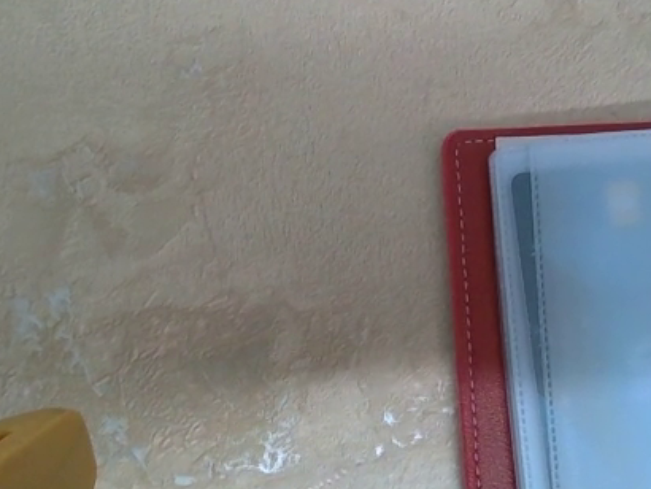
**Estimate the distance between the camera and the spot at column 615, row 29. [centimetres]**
Close to 15.3 cm.

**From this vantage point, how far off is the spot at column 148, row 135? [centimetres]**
It's 15.4 cm away.

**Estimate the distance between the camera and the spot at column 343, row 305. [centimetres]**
The depth is 15.5 cm.

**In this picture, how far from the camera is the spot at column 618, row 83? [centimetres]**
Estimated at 15.4 cm.

